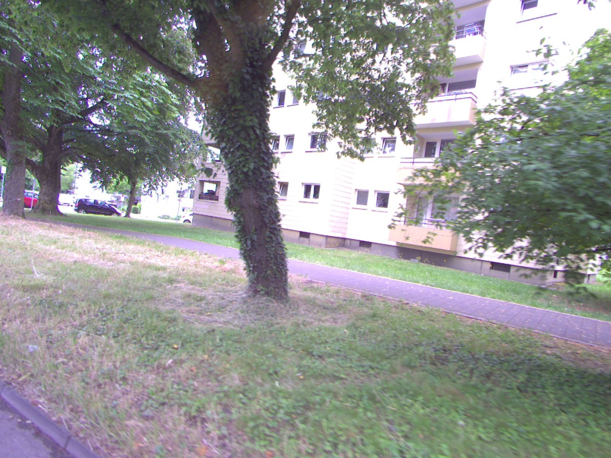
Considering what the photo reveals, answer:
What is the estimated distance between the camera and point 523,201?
2.77m

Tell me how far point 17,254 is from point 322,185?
14.1 m

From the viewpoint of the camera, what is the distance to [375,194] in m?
19.3

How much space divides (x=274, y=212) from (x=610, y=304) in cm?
1061

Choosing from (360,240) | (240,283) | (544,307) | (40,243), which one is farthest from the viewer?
(360,240)

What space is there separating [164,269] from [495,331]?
6.09 meters

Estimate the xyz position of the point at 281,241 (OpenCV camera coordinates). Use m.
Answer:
(-0.35, 0.18, 5.68)

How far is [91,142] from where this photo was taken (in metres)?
21.7

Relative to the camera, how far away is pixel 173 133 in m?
20.3

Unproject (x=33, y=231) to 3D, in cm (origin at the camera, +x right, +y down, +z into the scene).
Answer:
(-775, 6, 1133)

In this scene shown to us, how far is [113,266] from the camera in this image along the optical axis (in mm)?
7355

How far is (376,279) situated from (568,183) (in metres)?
7.26

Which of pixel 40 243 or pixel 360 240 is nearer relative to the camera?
pixel 40 243

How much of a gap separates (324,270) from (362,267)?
1774 mm

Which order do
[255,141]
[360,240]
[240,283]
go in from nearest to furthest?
1. [255,141]
2. [240,283]
3. [360,240]

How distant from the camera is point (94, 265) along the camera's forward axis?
23.0 ft

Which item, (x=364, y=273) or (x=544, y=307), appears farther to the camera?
(x=364, y=273)

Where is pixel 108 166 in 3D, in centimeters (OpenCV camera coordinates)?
(-1336, -404, 2669)

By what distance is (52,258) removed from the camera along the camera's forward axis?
7247mm

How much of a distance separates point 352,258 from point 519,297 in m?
7.10

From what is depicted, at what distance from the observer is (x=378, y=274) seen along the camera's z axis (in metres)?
10.8

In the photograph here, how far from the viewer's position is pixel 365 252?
59.7 feet
